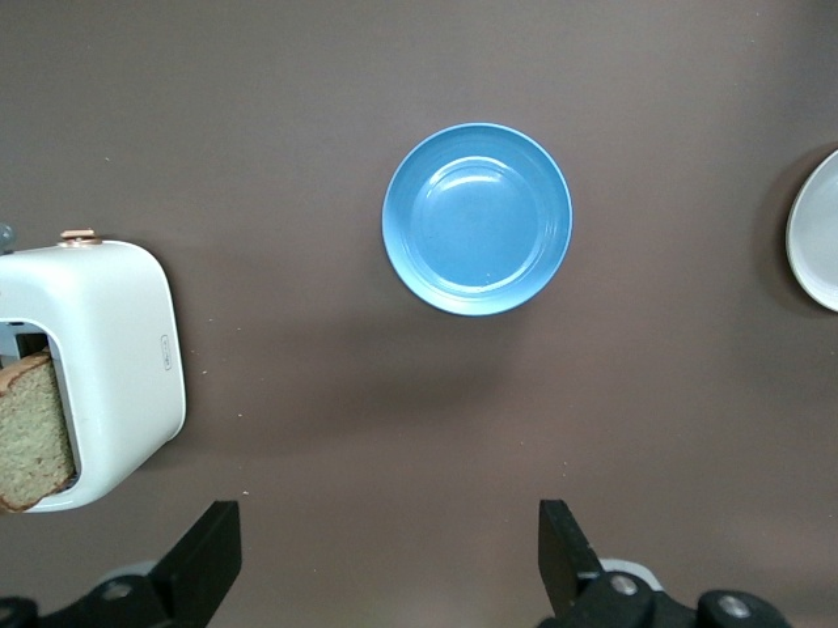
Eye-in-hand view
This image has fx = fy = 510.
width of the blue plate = 19.7 cm
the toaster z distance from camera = 41.9 cm
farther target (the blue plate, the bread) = the blue plate
